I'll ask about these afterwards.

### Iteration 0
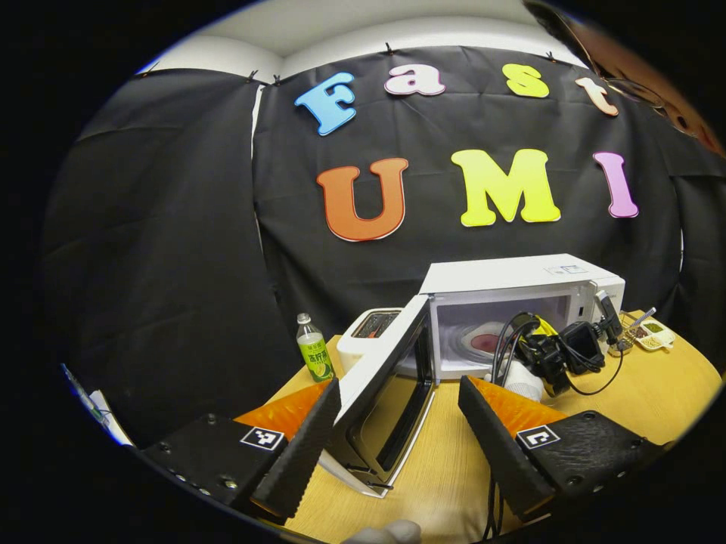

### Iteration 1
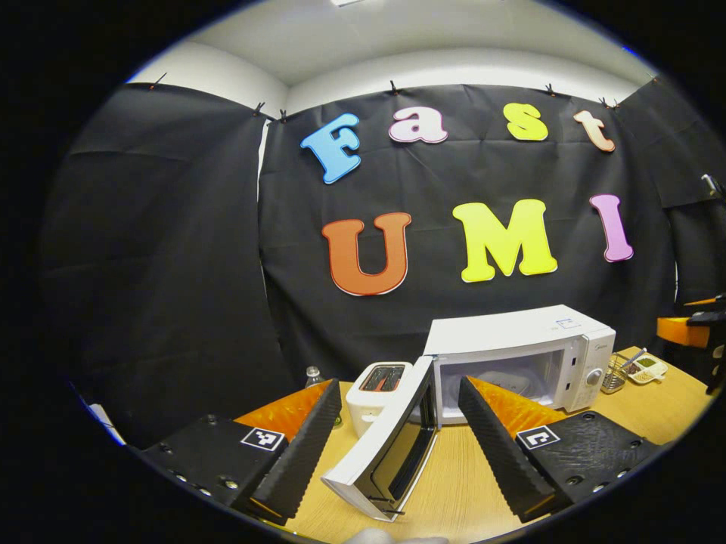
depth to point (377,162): 790 mm
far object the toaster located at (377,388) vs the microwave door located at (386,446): The toaster
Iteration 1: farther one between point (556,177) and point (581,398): Point (556,177)
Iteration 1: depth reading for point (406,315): 743 mm
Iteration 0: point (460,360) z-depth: 445 mm
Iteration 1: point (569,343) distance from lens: 303 mm
